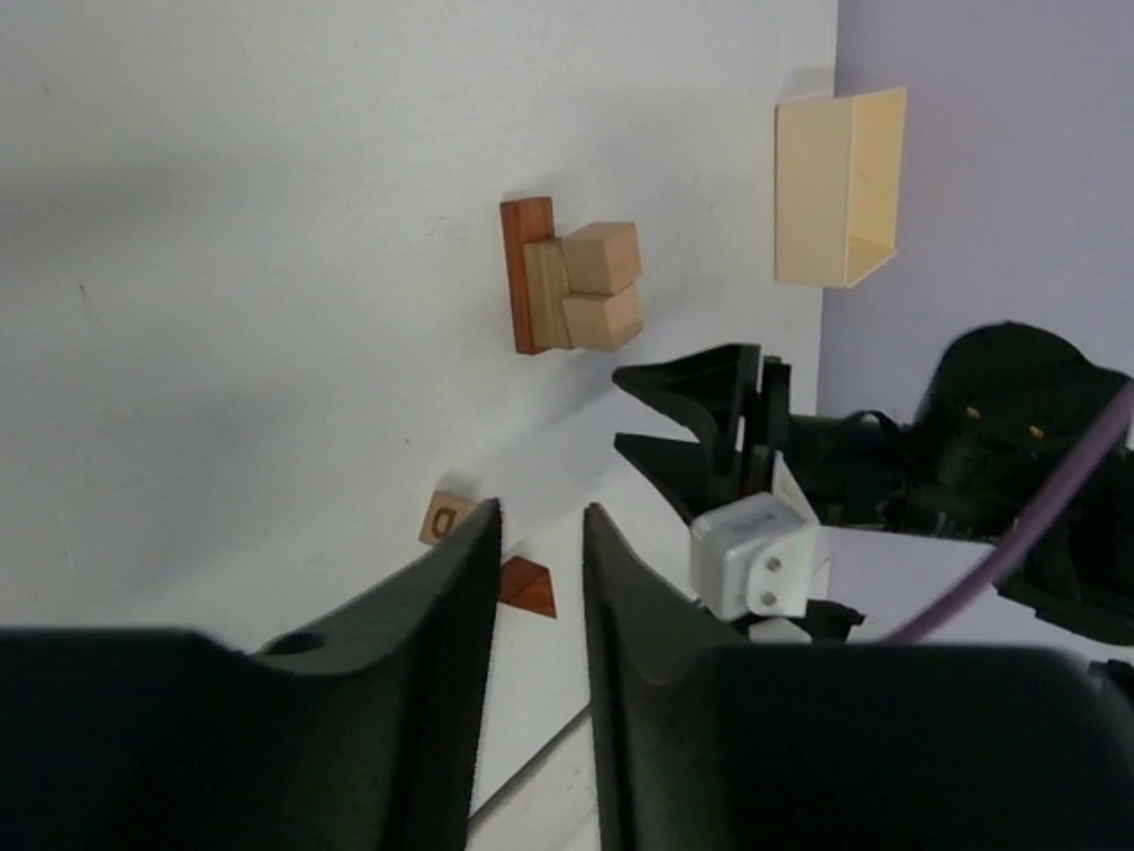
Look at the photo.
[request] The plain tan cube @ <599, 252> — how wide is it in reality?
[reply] About 4.1 cm across.
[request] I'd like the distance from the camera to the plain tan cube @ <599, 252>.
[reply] It's roughly 35.8 cm from the lens.
